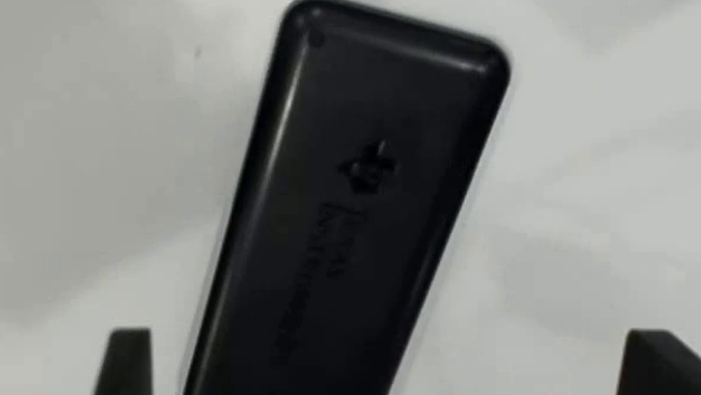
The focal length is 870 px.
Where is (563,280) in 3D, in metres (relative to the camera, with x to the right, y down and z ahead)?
(0.087, 0.035, 0.378)

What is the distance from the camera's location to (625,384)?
0.165 metres

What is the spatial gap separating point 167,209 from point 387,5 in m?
0.119

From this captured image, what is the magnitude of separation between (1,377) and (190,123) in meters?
0.162

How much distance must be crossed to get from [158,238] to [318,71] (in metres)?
0.099

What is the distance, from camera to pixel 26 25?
0.323 metres

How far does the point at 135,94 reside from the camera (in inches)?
13.19

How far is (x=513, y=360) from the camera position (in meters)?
0.394

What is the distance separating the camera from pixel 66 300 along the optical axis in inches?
14.73

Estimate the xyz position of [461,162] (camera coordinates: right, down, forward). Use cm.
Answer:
(4.2, -1.3, 34.6)

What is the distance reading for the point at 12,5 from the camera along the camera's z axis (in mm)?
320

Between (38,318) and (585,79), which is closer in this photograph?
(585,79)

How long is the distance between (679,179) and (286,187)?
0.498 ft

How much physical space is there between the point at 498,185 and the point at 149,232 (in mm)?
144

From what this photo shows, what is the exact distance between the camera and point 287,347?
0.380m

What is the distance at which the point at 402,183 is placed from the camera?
0.349 m

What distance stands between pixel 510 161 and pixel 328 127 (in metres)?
0.073

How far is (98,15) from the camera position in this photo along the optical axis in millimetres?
323

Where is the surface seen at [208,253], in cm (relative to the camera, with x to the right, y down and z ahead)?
(-6.1, 2.4, 36.6)
